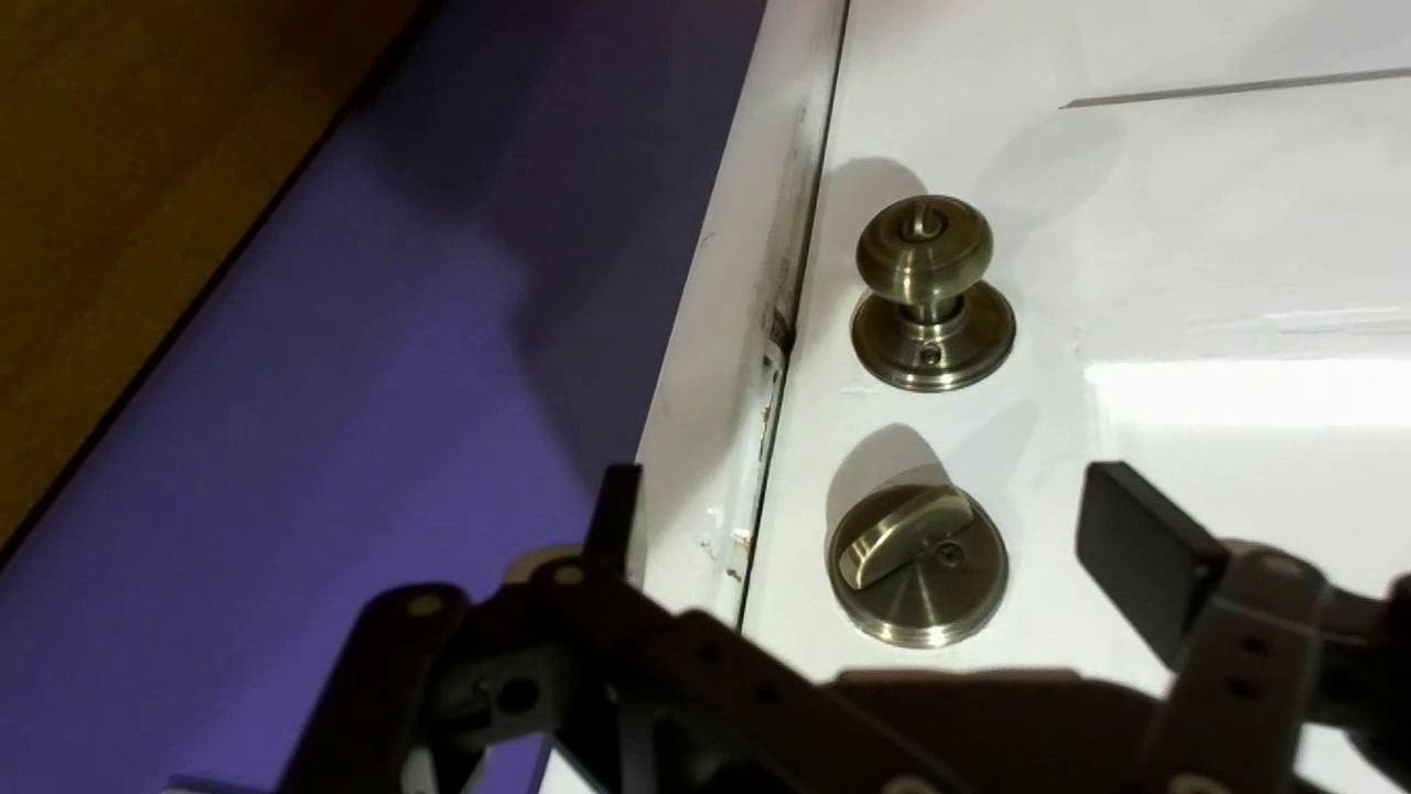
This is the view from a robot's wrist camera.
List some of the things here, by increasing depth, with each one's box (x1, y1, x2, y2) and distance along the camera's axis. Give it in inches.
brass door knob: [828, 485, 1009, 648], 11.0 in
brass door knob: [852, 195, 1015, 391], 13.1 in
white door: [743, 0, 1411, 694], 14.2 in

